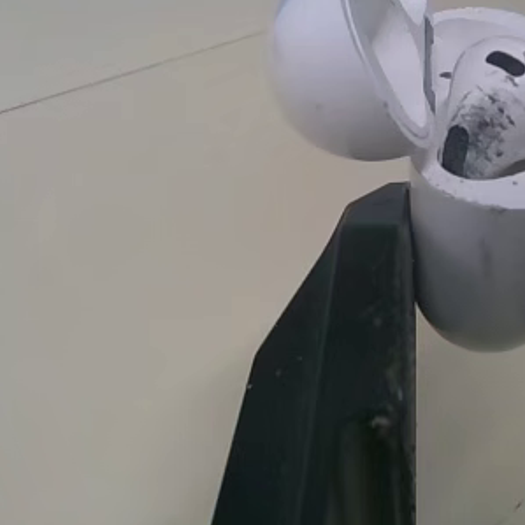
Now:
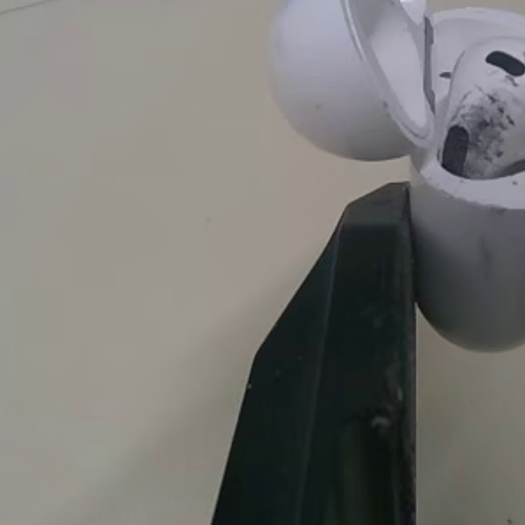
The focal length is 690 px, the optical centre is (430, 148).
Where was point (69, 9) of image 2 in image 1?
[155, 73]
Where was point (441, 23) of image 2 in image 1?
on the gripper
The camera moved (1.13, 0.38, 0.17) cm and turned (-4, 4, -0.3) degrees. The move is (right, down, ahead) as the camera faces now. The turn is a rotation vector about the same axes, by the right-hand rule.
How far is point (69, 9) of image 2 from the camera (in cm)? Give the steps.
In image 1: (155, 73)
Lens distortion: too large to triangulate
Estimated depth ≈ 28.6 cm
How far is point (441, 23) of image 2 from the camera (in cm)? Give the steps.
In image 1: it moves with the camera, so can't triangulate
Estimated depth ≈ 8.6 cm
